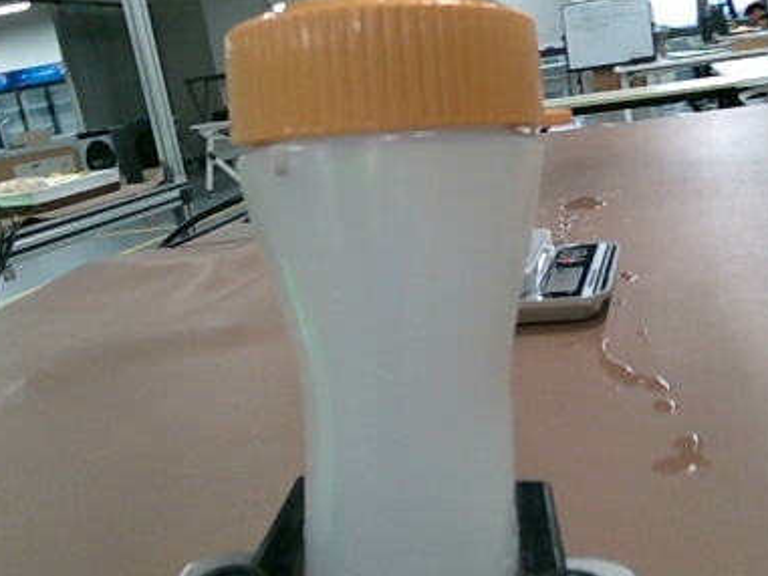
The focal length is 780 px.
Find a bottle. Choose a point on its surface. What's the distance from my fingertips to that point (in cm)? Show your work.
Where the fingertips would meet: at (427, 524), depth ≈ 16.4 cm
Bottle: at (386, 107), depth ≈ 8.6 cm
Forward = object depth - fingertip depth = 8.6 - 16.4 = -7.8 cm
Right of the fingertips ≈ 0.1 cm
Down from the fingertips ≈ -7.4 cm
Total distance = sqrt(forward^2 + right^2 + down^2) = sqrt((-7.8)^2 + 0.1^2 + (-7.4)^2) = 10.8 cm
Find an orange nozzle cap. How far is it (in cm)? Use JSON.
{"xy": [381, 57], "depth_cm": 8.6}
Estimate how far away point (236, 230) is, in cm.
105.5
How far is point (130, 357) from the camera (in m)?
0.583
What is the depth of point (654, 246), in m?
0.683
